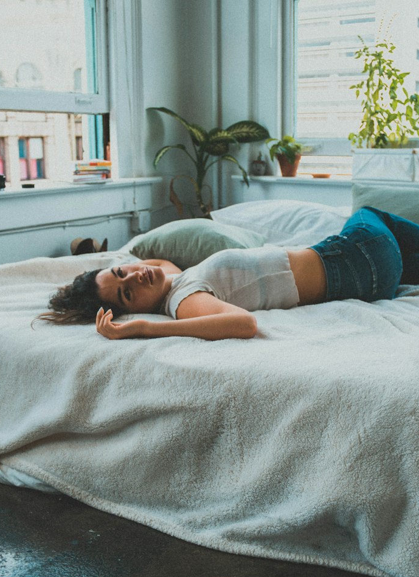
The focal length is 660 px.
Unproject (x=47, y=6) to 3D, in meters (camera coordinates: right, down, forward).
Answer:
(-0.84, -1.46, 3.41)

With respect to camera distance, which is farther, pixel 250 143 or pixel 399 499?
pixel 250 143

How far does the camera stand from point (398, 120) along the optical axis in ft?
11.9

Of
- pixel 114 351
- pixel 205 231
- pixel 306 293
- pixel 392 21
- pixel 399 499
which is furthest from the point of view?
pixel 392 21

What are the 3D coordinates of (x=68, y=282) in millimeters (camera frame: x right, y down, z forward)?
(-560, -26, 2647)

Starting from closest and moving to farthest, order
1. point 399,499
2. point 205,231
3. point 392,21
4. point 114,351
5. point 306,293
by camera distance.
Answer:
point 399,499, point 114,351, point 306,293, point 205,231, point 392,21

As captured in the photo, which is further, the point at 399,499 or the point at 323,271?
the point at 323,271

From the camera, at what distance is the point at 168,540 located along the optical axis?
1.60m

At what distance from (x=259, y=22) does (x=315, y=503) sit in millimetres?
3298

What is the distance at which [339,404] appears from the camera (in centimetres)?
147

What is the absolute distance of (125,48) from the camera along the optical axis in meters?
3.78

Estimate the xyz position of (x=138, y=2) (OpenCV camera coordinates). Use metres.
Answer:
(-0.41, -1.67, 3.82)

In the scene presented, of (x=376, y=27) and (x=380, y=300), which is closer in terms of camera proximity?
(x=380, y=300)

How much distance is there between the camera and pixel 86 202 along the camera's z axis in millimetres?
3555

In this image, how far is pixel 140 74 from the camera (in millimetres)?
3892

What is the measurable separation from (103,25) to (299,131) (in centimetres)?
133

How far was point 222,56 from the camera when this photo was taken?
4.14m

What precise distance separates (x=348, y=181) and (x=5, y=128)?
1866 millimetres

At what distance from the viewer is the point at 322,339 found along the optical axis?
5.86 ft

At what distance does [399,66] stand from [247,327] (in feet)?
8.24

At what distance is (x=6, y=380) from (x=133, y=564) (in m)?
0.70

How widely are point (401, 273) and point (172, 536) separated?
122cm

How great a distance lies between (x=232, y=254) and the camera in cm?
211
